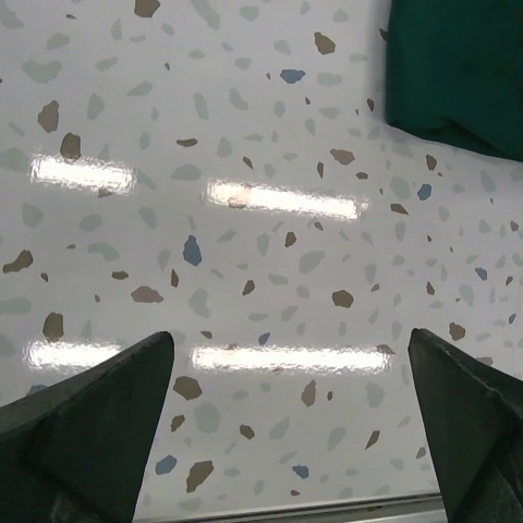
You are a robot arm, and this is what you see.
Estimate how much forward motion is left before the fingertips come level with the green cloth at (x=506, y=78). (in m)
0.272

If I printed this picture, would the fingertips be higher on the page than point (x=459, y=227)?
no

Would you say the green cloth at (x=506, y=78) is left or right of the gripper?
right

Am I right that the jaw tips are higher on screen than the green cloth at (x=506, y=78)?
no

